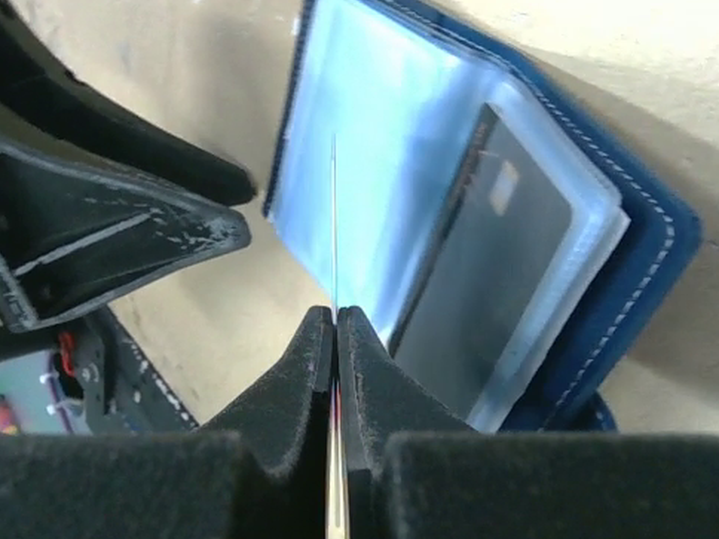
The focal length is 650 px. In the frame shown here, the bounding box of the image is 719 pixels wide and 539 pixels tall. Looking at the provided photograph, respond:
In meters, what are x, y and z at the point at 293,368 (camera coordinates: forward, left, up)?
(0.102, 0.011, -0.016)

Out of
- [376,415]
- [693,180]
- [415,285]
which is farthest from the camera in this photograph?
[415,285]

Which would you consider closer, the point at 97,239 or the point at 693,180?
the point at 693,180

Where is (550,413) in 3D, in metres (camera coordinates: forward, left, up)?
(0.132, -0.038, -0.029)

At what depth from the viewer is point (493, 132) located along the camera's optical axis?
152 millimetres

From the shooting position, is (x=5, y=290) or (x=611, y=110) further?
(x=5, y=290)

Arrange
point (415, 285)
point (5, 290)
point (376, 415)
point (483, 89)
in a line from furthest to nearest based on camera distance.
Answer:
point (5, 290) > point (415, 285) > point (483, 89) > point (376, 415)

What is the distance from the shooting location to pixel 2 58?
8.65 inches

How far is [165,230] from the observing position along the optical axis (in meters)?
0.222

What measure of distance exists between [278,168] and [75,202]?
73 millimetres

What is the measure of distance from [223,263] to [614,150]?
20.8 centimetres

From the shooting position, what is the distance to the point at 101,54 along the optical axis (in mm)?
358

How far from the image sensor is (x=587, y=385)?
12.5 centimetres

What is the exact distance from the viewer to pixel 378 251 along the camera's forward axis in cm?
20.4

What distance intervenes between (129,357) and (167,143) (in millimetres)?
214

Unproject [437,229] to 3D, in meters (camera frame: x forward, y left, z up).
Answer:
(0.175, -0.021, 0.011)

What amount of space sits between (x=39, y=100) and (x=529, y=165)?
0.182 meters

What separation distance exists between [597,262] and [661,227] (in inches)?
0.48

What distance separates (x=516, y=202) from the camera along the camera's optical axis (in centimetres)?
13.8

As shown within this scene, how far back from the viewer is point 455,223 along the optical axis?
0.166m

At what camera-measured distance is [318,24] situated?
20.1 cm

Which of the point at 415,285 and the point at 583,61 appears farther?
the point at 415,285

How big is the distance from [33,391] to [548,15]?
59.5cm
